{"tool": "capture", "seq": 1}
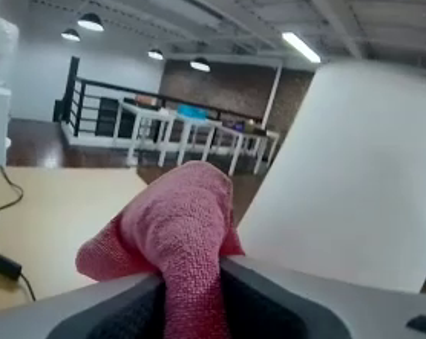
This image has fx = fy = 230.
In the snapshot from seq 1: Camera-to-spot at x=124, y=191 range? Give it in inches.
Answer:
28.6 in.
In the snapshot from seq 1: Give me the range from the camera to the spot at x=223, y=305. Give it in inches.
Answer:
3.7 in.
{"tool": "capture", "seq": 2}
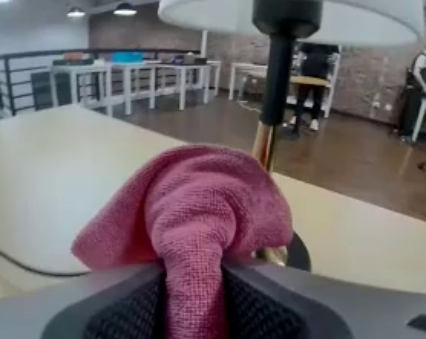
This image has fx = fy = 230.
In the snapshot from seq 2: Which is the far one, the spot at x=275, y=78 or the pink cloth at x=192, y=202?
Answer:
The spot at x=275, y=78.
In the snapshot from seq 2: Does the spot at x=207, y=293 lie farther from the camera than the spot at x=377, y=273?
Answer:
No.
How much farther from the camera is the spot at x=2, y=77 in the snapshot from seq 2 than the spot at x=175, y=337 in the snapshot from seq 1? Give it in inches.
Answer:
100.5 in.
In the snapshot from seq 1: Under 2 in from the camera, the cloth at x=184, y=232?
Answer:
No.
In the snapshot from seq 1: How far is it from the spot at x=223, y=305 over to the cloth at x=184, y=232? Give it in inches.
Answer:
1.4 in.
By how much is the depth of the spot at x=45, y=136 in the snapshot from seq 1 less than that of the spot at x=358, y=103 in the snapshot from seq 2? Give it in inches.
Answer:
34.2 in.
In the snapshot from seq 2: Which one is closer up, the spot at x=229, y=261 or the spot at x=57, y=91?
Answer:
The spot at x=229, y=261.
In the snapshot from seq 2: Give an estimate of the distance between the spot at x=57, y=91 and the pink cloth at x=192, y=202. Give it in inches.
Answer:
149.8 in.
